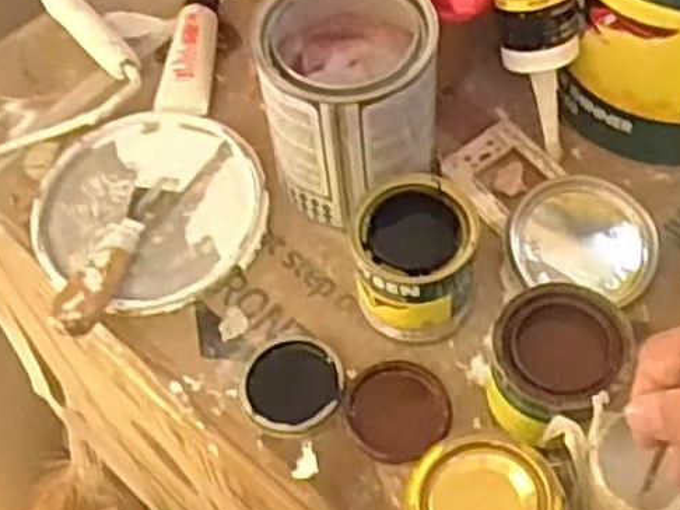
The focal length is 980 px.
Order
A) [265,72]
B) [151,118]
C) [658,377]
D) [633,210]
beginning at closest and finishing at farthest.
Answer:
[658,377] < [265,72] < [633,210] < [151,118]

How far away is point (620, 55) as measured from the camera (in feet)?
1.954

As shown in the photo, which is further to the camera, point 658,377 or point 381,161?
point 381,161

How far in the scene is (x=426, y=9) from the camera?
1.843 feet

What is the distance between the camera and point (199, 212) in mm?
645

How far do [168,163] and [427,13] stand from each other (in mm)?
210

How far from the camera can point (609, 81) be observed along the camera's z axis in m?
0.611

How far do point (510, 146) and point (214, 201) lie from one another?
200 mm

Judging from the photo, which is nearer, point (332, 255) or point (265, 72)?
point (265, 72)

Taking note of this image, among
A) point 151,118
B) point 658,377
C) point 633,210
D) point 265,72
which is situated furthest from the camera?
point 151,118

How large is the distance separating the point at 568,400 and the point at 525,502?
0.074 metres

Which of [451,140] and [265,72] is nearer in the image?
[265,72]

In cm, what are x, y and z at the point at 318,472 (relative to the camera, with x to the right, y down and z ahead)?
(-1.2, 12.4, 55.7)

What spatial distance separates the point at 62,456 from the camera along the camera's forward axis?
4.323ft

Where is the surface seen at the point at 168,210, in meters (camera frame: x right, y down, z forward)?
(-0.112, -0.029, 0.645)

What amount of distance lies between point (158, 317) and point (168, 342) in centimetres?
1.7

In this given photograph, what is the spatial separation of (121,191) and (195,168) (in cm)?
5.1

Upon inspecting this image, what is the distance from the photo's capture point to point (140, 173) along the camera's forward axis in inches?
26.14

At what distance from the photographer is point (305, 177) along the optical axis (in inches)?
23.85

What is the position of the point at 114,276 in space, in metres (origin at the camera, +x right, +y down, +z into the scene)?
(-0.138, 0.013, 0.606)

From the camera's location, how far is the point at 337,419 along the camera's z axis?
0.566 meters

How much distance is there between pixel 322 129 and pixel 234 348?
148 millimetres

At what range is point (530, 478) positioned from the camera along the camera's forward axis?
45.9 centimetres
